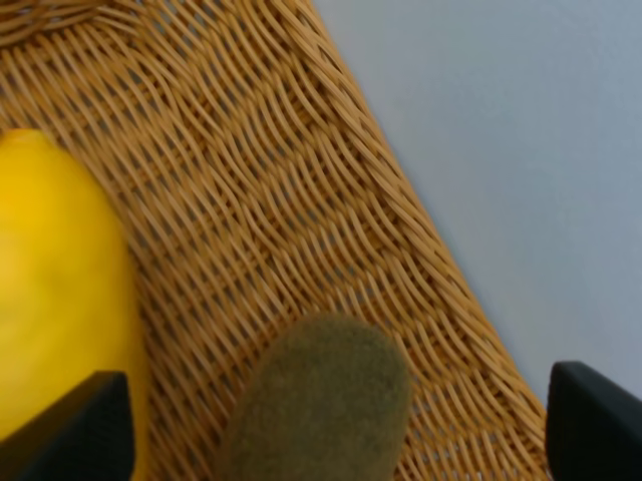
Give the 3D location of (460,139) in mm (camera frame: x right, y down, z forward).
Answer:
(54, -41, 234)

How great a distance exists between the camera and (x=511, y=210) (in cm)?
23.8

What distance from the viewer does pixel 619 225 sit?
0.23 m

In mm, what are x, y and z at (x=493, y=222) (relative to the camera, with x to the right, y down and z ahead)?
(68, -9, 241)

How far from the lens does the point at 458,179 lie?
9.39 inches

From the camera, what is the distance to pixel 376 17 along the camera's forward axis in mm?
225

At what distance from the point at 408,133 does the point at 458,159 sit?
2.2cm

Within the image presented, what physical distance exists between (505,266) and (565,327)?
3.5cm

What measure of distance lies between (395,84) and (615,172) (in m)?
0.09

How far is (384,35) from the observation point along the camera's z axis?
0.23 meters

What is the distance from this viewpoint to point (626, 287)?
0.23 metres

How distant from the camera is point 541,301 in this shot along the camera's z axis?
246mm

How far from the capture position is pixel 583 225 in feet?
0.76
